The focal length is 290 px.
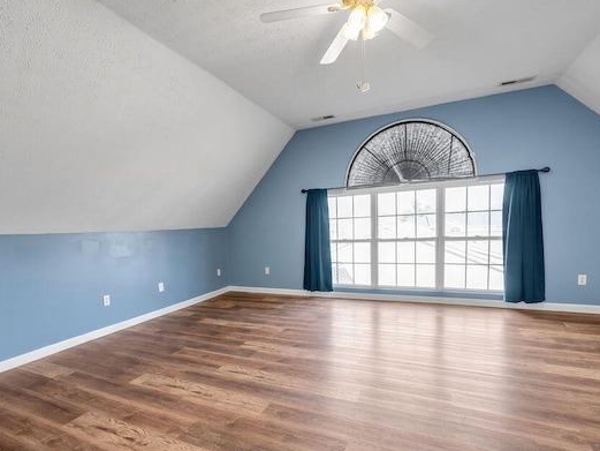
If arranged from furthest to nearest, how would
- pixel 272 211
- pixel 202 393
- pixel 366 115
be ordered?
pixel 272 211 > pixel 366 115 > pixel 202 393

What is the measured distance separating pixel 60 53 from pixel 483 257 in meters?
4.46

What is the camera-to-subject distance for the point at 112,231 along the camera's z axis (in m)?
3.36

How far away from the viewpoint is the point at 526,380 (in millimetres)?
2010

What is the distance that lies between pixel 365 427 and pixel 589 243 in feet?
11.2

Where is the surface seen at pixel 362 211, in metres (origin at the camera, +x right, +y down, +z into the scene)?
(0.92, -0.20, 4.30)

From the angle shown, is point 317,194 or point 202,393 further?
point 317,194

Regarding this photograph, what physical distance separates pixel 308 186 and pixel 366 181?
0.89m

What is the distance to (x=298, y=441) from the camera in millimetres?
1516

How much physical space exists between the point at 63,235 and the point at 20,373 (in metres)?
1.24

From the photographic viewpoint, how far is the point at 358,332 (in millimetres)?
2962

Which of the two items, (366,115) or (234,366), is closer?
(234,366)

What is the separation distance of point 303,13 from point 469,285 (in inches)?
142

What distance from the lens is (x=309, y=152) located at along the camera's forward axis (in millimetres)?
4435

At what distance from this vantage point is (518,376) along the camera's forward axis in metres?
2.05

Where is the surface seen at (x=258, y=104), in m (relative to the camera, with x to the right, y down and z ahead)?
(-0.49, -1.41, 3.42)

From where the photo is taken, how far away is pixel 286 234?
465 centimetres

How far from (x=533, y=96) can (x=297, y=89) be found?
8.87ft

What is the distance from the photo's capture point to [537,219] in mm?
3344

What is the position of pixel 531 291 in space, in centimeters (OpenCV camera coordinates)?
(269, 77, 337)

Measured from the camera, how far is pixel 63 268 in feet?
9.47

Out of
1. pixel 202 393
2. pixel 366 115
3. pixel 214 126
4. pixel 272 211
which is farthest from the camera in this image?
pixel 272 211

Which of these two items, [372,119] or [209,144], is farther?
[372,119]
